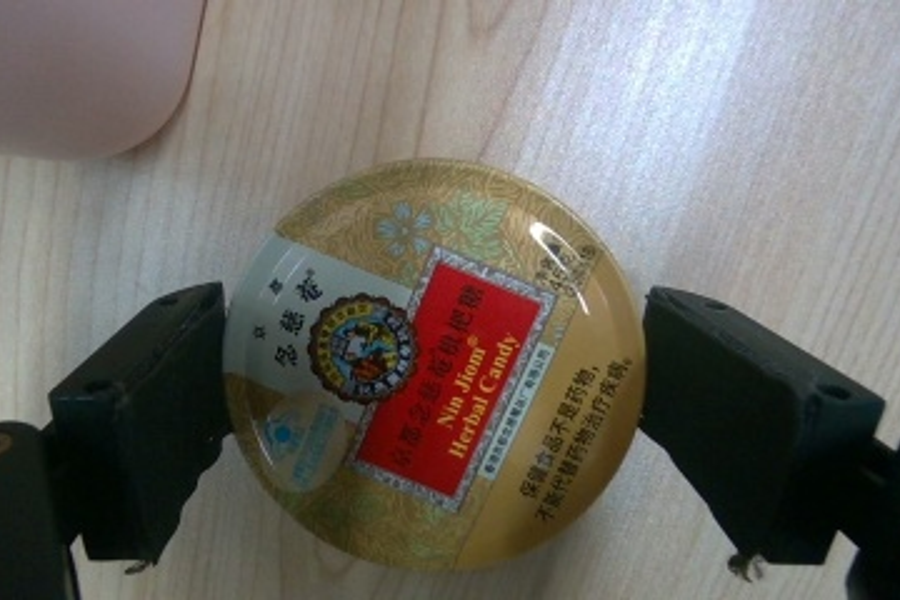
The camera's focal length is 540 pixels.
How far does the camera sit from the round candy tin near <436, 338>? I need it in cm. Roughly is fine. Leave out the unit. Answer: 8
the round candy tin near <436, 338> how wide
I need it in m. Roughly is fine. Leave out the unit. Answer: 0.06
